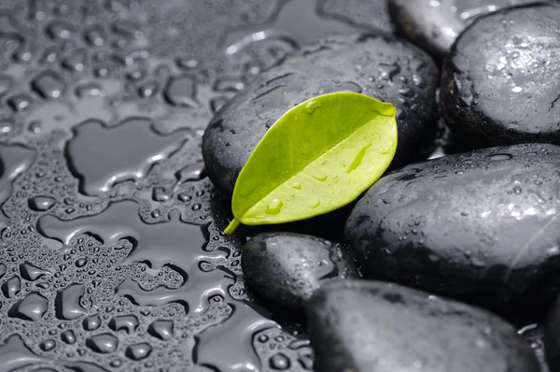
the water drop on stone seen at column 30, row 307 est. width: 0.7 cm
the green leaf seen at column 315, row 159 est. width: 2.9 cm
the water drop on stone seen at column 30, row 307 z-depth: 27.0 cm
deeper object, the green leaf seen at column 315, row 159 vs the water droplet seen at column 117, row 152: the water droplet
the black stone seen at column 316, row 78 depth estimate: 29.3 cm
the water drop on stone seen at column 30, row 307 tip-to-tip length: 1.1 cm
